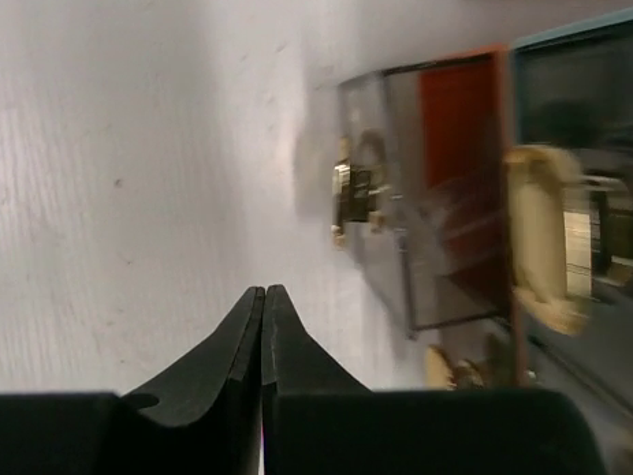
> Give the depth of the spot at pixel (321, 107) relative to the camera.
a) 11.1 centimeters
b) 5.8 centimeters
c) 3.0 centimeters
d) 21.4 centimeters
d
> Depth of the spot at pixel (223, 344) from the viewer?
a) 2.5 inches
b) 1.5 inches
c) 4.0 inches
c
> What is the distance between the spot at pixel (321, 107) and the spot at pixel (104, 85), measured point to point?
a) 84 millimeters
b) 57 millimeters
a
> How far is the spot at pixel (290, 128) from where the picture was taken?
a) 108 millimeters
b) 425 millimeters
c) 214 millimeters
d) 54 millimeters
c
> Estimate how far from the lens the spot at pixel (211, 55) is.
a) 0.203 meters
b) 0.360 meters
a
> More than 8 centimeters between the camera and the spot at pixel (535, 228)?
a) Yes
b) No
a
